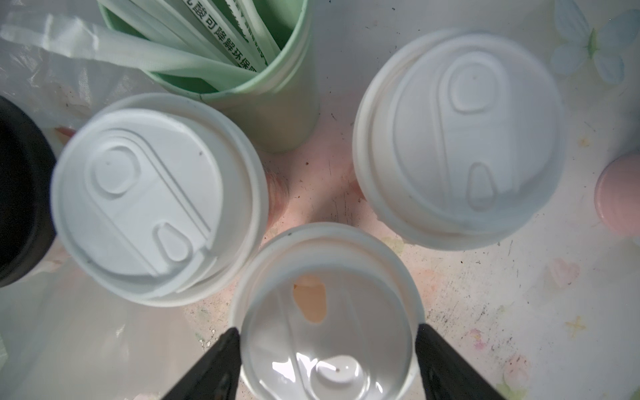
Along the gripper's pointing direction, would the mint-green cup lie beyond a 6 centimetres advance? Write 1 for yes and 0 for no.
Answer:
1
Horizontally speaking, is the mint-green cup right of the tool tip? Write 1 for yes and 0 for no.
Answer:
0
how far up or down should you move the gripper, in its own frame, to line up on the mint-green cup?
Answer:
Up by 7.8 centimetres
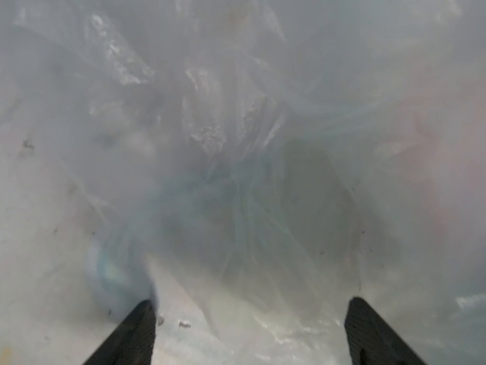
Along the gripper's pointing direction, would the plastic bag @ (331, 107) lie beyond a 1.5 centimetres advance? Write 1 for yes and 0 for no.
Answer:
1
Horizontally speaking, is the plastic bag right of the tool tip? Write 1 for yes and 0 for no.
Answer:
1
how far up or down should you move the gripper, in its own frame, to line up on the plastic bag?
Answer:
Up by 5.8 centimetres
